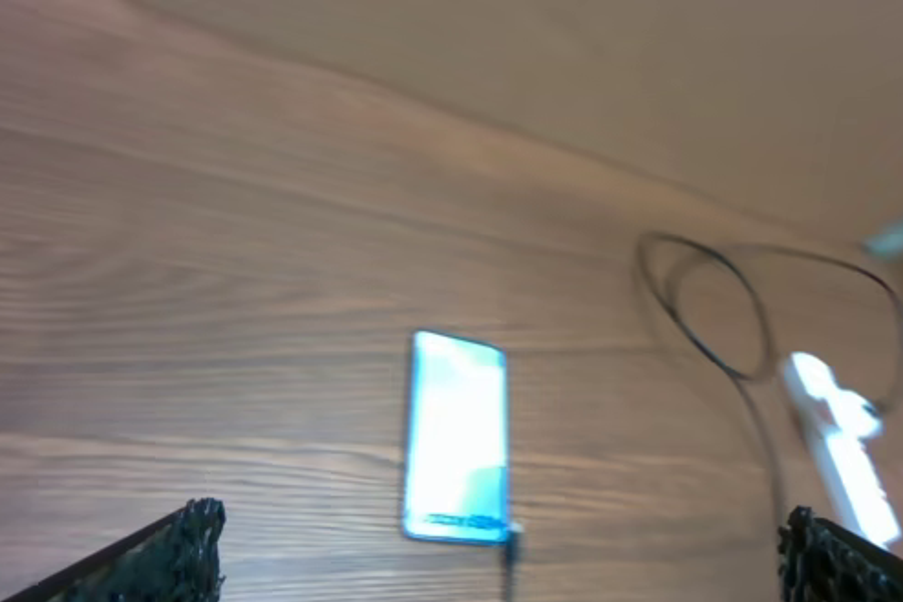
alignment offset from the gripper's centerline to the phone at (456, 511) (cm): left by 3.6, down by 22.0
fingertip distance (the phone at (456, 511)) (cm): 32.9
